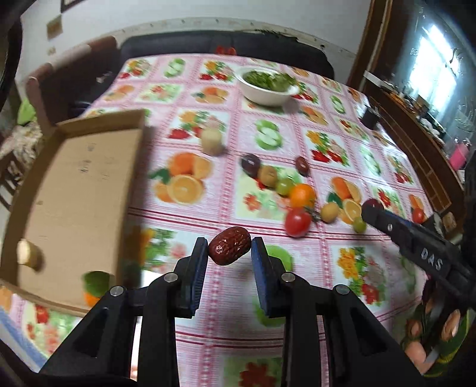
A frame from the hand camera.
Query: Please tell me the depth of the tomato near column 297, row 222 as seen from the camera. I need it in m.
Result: Approximately 0.181 metres
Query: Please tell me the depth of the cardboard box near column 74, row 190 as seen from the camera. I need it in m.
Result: Approximately 0.188 metres
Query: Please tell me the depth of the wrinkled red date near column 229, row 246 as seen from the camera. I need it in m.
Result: Approximately 0.117 metres
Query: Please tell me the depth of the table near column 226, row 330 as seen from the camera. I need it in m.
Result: Approximately 0.133 metres
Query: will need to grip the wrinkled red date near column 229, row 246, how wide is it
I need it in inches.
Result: Approximately 0.9 inches
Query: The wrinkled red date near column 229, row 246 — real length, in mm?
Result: Approximately 32 millimetres
